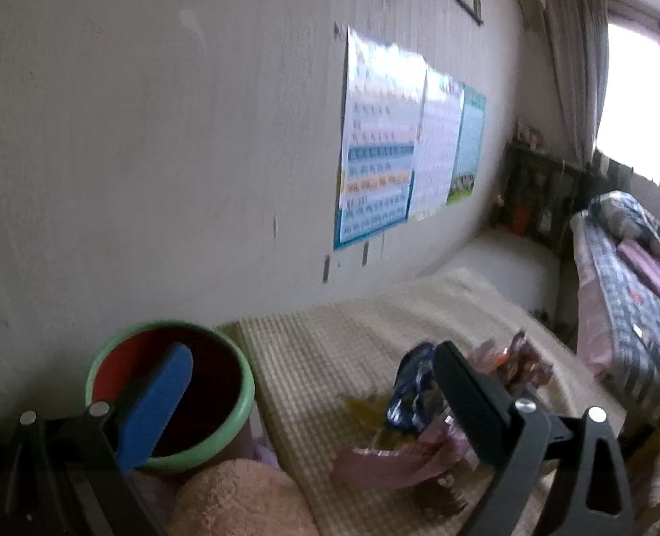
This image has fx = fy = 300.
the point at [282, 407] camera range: 0.337 m
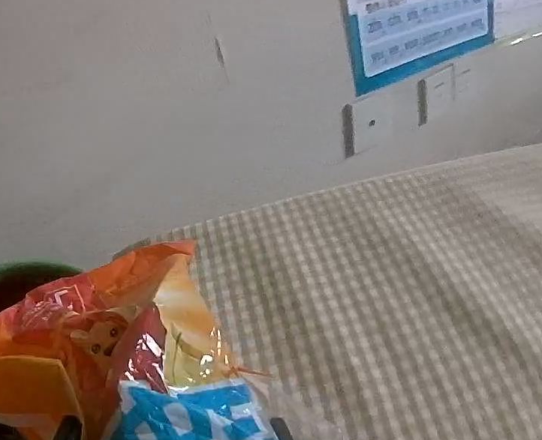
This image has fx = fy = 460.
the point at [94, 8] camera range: 0.377 m
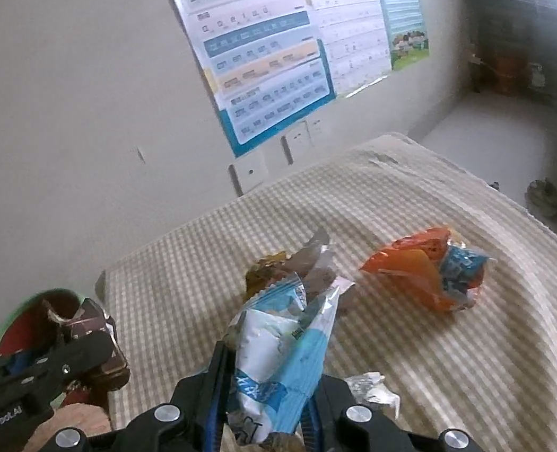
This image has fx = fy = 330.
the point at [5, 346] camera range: 0.364 m
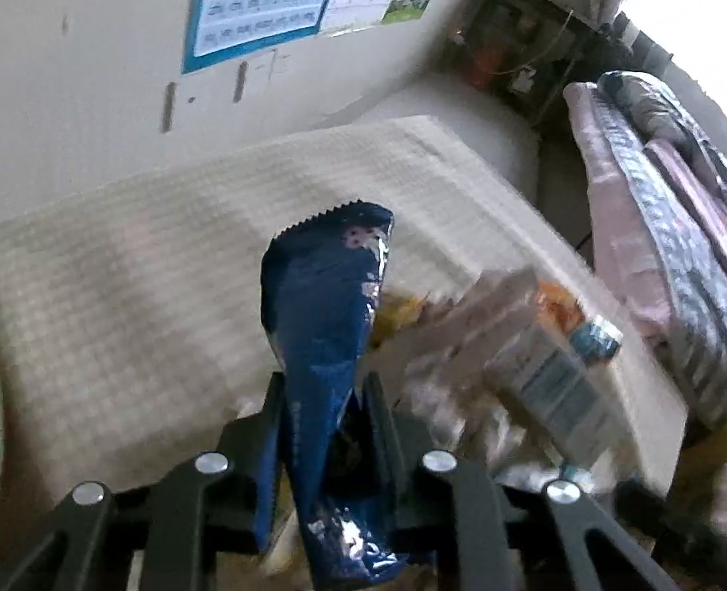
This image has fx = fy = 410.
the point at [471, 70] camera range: 2.096 m
